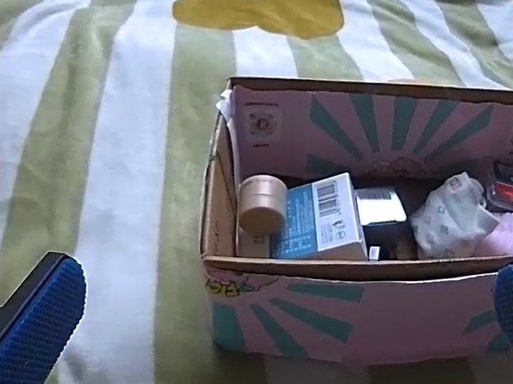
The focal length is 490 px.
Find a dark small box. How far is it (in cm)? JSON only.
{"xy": [382, 208], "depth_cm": 36.0}
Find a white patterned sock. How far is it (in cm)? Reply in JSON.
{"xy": [454, 215], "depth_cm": 34.5}
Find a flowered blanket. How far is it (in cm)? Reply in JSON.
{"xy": [101, 128], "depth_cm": 39.4}
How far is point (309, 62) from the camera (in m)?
0.541
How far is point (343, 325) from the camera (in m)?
0.266
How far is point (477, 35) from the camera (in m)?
0.682
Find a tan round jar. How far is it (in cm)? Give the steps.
Location: (260, 203)
Edge pixels: (260, 238), (263, 175)
Apparent span = sqrt((263 - 260)**2 + (238 - 175)**2) = 63 px
Physical span ~ 4.4 cm
Depth = focal length * physical span / apparent span = 490 * 4.4 / 63 = 34.2 cm
